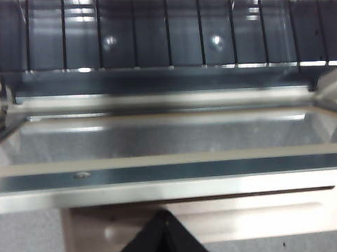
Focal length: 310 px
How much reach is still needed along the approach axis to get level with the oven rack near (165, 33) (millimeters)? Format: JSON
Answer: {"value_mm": 181}
